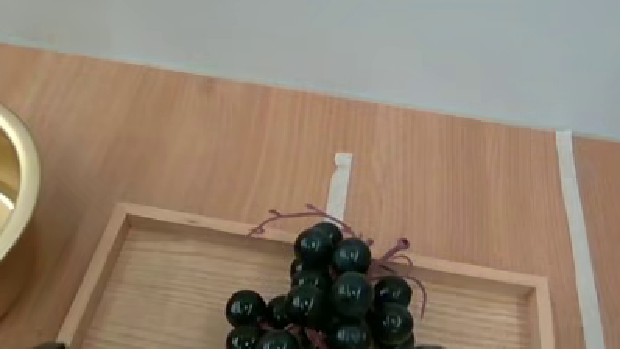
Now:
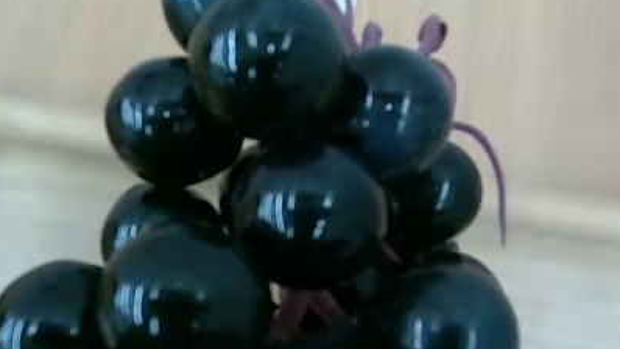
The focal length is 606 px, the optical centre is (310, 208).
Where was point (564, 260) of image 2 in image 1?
[451, 292]
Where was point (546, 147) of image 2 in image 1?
[443, 247]
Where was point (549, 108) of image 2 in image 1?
[444, 230]
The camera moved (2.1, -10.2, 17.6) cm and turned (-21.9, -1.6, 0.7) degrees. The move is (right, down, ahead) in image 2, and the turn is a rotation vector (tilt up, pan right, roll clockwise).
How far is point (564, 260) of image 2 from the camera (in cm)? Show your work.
In image 1: (451, 292)
Lens distortion: small
Without the rotation = (451, 292) rotated by (21.9, 1.6, -0.7) degrees = (472, 55)
Disparity in y = 55 − 260 = -205 px
Pixels from centre = 55 − 208 = -153 px
Depth = (focal length × move down − pixels from centre × move ahead) ÷ disparity = (606 × (-10.2) − (-153) × 17.6) ÷ (-205) = (-6181.2 − (-2692.8)) ÷ (-205) = -3488.4 ÷ (-205) = 17.0 cm
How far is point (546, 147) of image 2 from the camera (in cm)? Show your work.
In image 1: (443, 247)
Lens distortion: small
Without the rotation = (443, 247) rotated by (21.9, 1.6, -0.7) degrees = (467, 6)
Disparity in y = 6 − 147 = -141 px
Pixels from centre = 6 − 208 = -202 px
Depth = (focal length × move down − pixels from centre × move ahead) ÷ disparity = (606 × (-10.2) − (-202) × 17.6) ÷ (-141) = (-6181.2 − (-3555.2)) ÷ (-141) = -2626 ÷ (-141) = 18.6 cm
